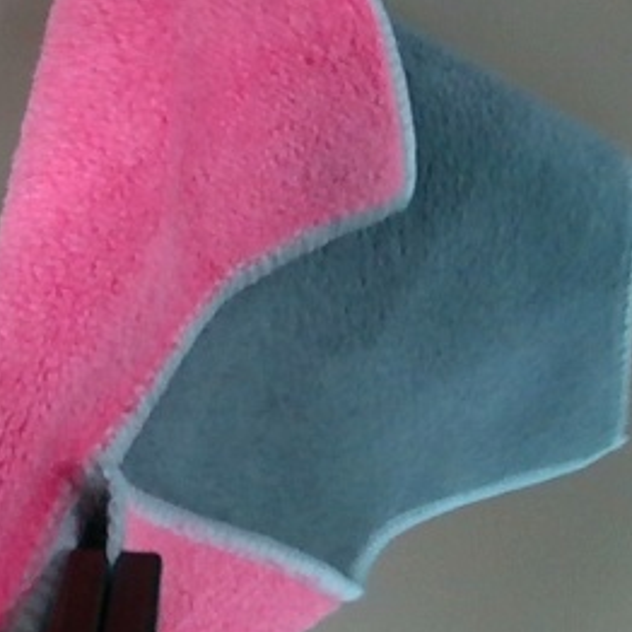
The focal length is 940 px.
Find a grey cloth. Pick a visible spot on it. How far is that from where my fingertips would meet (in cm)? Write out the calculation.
Where the fingertips would meet: at (118, 609), depth ≈ 16.4 cm
Grey cloth: at (423, 367), depth ≈ 24.3 cm
Forward = object depth - fingertip depth = 24.3 - 16.4 = 7.9 cm
Right of the fingertips ≈ 7.4 cm
Down from the fingertips ≈ -3.4 cm
Straight-line distance = sqrt(forward^2 + right^2 + down^2) = sqrt(7.9^2 + 7.4^2 + (-3.4)^2) = 11.3 cm
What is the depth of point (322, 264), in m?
0.23
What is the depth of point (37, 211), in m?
0.18
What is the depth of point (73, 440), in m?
0.17
